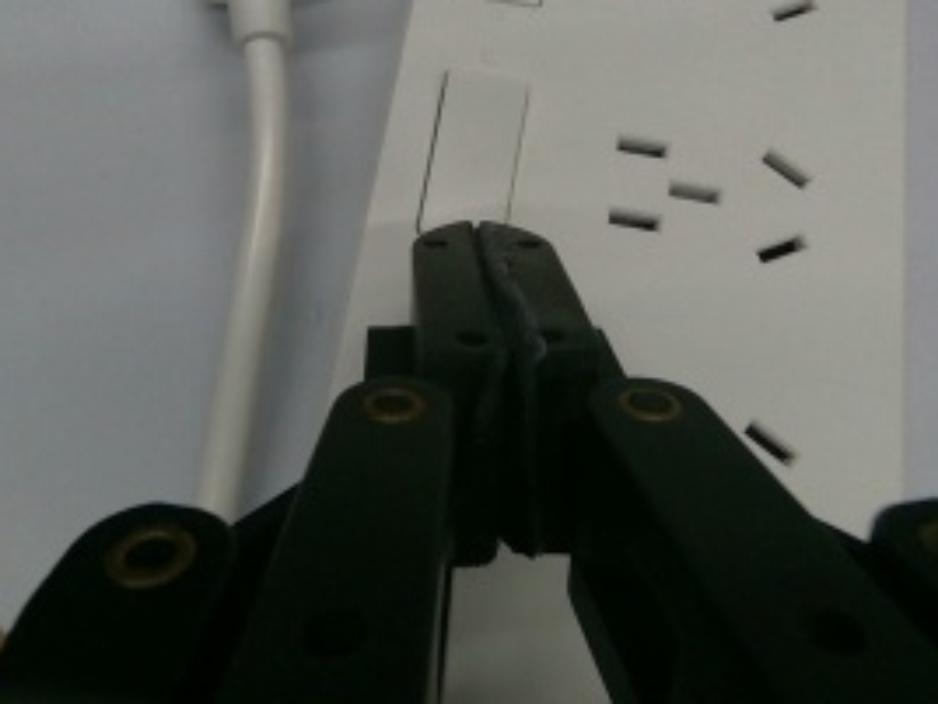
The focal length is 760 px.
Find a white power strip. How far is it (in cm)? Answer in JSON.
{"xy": [715, 110], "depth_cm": 12.7}
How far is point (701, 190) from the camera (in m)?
0.123
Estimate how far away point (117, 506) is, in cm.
13.2
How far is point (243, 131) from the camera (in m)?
0.152
